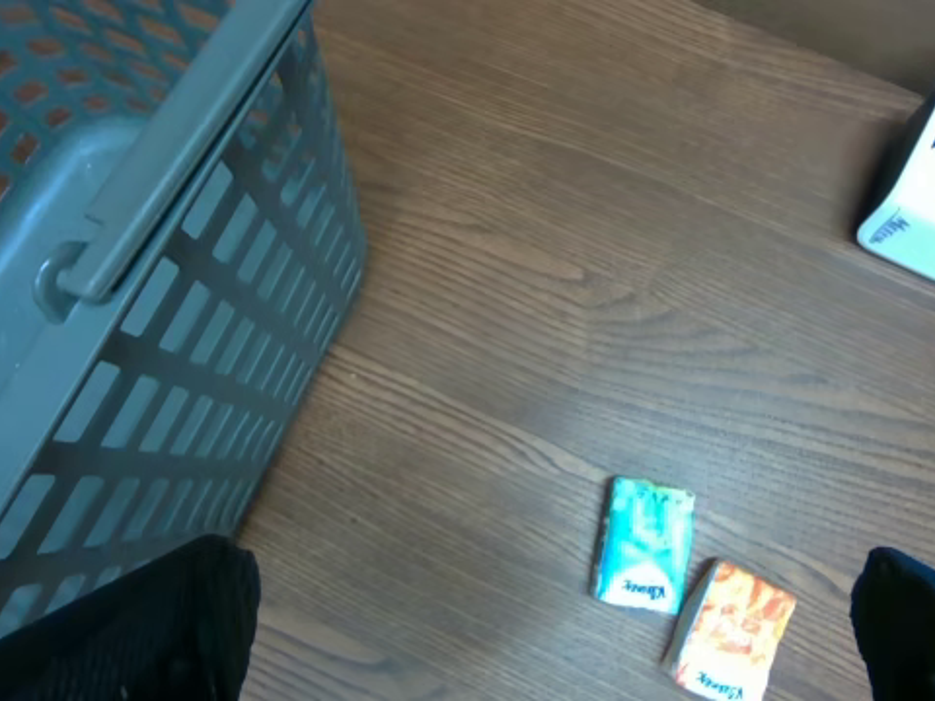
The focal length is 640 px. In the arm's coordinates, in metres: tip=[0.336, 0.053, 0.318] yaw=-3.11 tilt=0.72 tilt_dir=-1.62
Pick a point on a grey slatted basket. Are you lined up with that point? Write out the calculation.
Grey slatted basket: pixel (147, 240)
Where the gripper would land if it went straight down: (513, 534)
Offset right in the picture ≈ -0.101 m
Offset up in the picture ≈ 0.077 m
Picture right, in the arm's axes = (cos(yaw), sin(yaw)) = (cos(-3.11), sin(-3.11)) = (-1.000, -0.032)
Picture up, in the arm's axes = (-sin(yaw), cos(yaw)) = (0.032, -1.000)
Move = offset right * picture right + offset up * picture up = -0.101 * (-1.000, -0.032) + 0.077 * (0.032, -1.000) = (0.103, -0.074) m
Target = tip + move = (0.336, 0.053) + (0.103, -0.074) = (0.439, -0.021) m
Distance to move = sqrt(0.103^2 + (-0.074)^2) = 0.127 m
Lined up (within 0.02 m)? 0.127 >= 0.02, so no
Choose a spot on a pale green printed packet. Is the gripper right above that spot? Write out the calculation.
Pale green printed packet: pixel (649, 522)
Where the gripper would land if it went straight down: (513, 534)
Offset right in the picture ≈ 0.082 m
Offset up in the picture ≈ 0.008 m
Picture right, in the arm's axes = (cos(yaw), sin(yaw)) = (cos(-3.11), sin(-3.11)) = (-1.000, -0.032)
Picture up, in the arm's axes = (-sin(yaw), cos(yaw)) = (0.032, -1.000)
Move = offset right * picture right + offset up * picture up = 0.082 * (-1.000, -0.032) + 0.008 * (0.032, -1.000) = (-0.082, -0.011) m
Target = tip + move = (0.336, 0.053) + (-0.082, -0.011) = (0.254, 0.042) m
Distance to move = sqrt((-0.082)^2 + (-0.011)^2) = 0.083 m
Lined up (within 0.02 m)? 0.083 >= 0.02, so no
